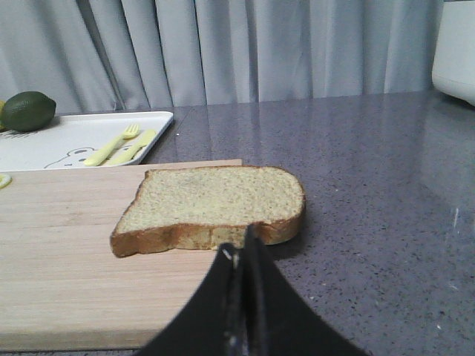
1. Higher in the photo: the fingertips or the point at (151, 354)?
the fingertips
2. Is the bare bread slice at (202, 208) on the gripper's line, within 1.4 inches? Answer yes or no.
no
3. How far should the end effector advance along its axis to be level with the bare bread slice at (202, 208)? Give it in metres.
0.155 metres
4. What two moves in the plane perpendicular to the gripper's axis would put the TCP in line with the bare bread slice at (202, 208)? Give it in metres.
0.030 metres to the left, then 0.056 metres down
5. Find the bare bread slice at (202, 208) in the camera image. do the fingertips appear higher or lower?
lower
